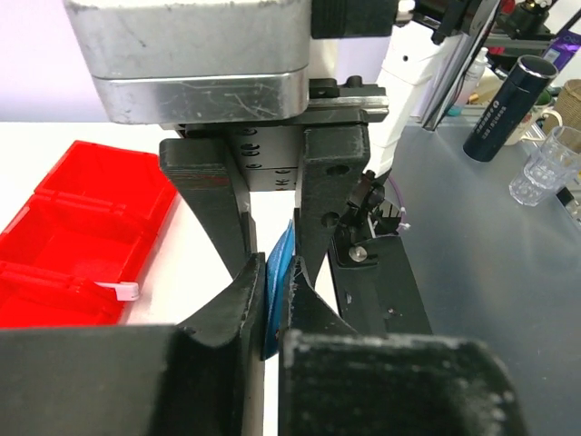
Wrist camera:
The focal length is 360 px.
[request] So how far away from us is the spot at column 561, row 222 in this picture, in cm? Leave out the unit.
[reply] 69.5
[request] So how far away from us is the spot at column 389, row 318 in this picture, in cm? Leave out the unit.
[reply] 53.9
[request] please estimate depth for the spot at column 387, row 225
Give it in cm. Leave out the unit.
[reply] 62.3
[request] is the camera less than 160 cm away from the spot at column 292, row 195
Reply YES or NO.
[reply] YES.
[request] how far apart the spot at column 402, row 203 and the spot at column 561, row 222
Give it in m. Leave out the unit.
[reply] 0.322
